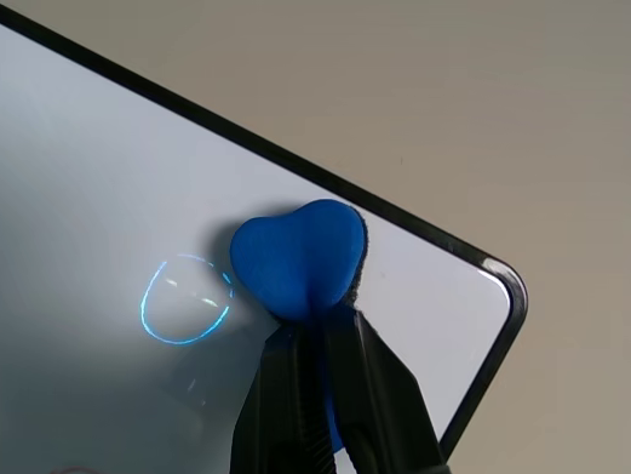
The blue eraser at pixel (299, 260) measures 3.7 cm across.
